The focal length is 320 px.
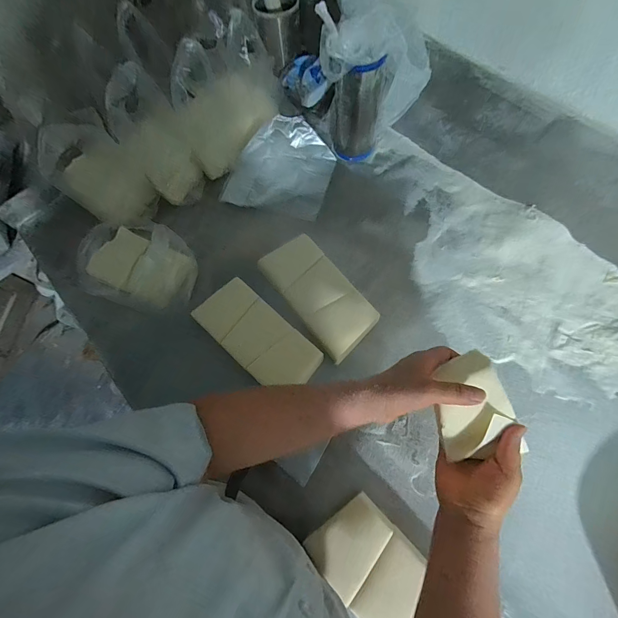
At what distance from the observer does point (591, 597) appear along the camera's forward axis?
42.2 cm

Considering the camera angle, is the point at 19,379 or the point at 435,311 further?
the point at 19,379

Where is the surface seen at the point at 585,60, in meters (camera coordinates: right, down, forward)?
(0.361, -0.324, 0.422)

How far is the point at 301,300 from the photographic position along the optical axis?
1.829ft

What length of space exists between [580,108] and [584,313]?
0.321 m

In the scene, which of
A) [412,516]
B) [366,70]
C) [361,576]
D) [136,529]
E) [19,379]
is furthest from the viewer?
[19,379]

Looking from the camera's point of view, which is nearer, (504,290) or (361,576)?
(361,576)

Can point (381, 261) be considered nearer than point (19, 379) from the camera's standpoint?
Yes

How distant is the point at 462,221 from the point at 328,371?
395 millimetres

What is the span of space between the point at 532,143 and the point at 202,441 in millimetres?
660

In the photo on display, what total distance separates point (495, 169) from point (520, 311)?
0.909ft

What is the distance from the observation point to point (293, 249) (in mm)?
588

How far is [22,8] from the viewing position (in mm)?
737

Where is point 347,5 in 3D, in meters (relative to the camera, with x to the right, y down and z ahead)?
(0.063, -0.495, 0.528)

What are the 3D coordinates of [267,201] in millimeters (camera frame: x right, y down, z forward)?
(-85, -223, 671)

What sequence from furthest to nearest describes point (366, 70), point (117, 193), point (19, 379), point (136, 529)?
point (19, 379) > point (117, 193) > point (366, 70) > point (136, 529)

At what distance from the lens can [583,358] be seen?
1.757 ft

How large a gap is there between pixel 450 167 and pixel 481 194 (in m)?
0.092

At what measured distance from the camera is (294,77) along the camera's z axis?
753 mm

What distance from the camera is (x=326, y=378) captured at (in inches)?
21.14

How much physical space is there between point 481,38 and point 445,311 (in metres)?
0.424

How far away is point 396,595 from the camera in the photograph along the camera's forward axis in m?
0.407

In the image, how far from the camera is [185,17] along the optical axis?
0.965m
